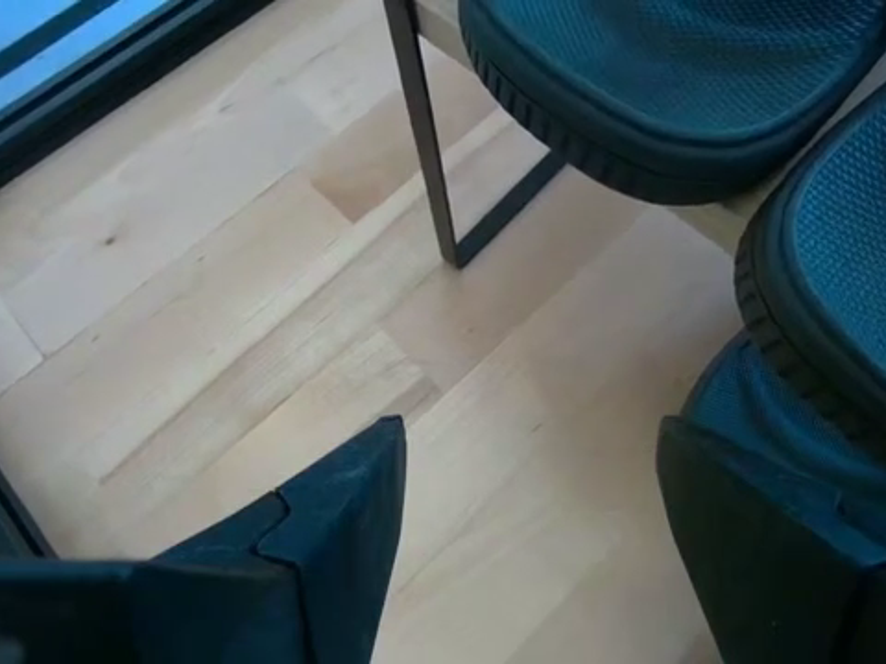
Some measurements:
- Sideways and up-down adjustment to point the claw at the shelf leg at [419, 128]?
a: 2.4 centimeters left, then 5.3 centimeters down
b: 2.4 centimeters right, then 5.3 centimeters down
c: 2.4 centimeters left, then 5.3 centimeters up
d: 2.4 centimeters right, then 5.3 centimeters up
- c
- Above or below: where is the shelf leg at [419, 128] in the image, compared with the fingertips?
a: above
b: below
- a
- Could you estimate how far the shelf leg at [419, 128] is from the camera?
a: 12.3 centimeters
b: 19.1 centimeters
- b
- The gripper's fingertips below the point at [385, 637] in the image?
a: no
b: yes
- a
